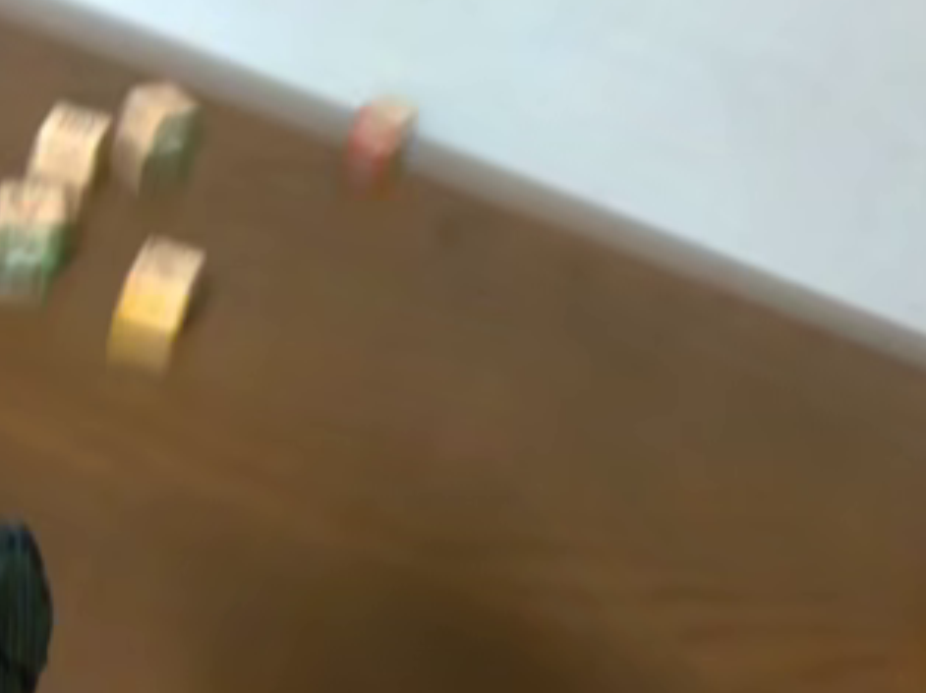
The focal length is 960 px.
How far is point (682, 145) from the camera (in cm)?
67.9
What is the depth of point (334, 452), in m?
0.464
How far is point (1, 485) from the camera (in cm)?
39.0
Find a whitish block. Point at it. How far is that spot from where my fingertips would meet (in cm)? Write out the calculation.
Where the fingertips would meet: at (502, 607), depth ≈ 9.5 cm
Whitish block: at (163, 278), depth ≈ 46.6 cm
Forward = object depth - fingertip depth = 46.6 - 9.5 = 37.1 cm
Right of the fingertips ≈ -16.6 cm
Down from the fingertips ≈ -2.4 cm
Total distance = √(forward² + right² + down²) = √(37.1² + (-16.6)² + (-2.4)²) = 40.7 cm
